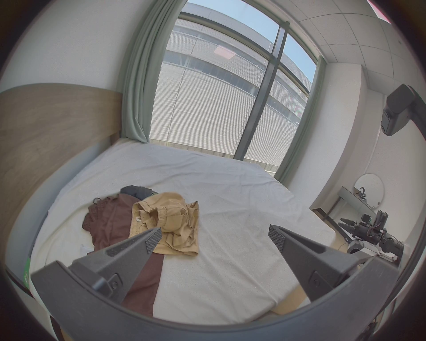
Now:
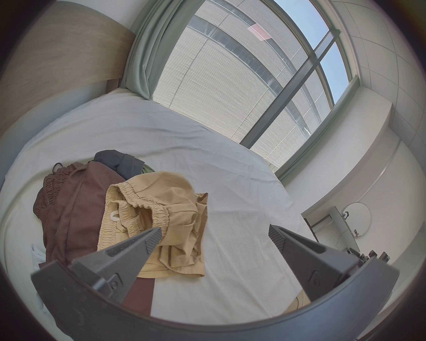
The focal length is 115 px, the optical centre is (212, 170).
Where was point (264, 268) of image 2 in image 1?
[257, 252]
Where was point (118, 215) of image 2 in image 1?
[140, 218]
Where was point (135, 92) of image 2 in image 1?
[134, 139]
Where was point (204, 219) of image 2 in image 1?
[195, 218]
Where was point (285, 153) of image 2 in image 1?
[278, 153]
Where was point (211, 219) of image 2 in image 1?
[204, 219]
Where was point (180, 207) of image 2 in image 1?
[173, 206]
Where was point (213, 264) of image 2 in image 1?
[207, 248]
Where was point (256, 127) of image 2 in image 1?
[242, 139]
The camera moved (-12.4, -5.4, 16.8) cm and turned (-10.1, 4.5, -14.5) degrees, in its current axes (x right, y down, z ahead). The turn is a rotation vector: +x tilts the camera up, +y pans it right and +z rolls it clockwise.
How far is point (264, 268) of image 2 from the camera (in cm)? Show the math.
In image 1: (257, 252)
Lens distortion: too large to triangulate
Estimated depth ≈ 33.3 cm
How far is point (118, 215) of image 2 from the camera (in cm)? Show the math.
In image 1: (140, 218)
Lens distortion: too large to triangulate
Estimated depth ≈ 18.3 cm
